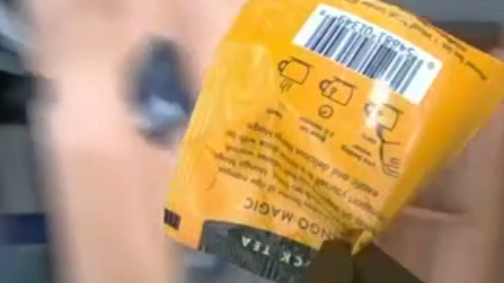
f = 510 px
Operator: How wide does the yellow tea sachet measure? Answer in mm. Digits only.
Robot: 55
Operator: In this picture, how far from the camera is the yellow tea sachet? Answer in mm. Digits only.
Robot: 108
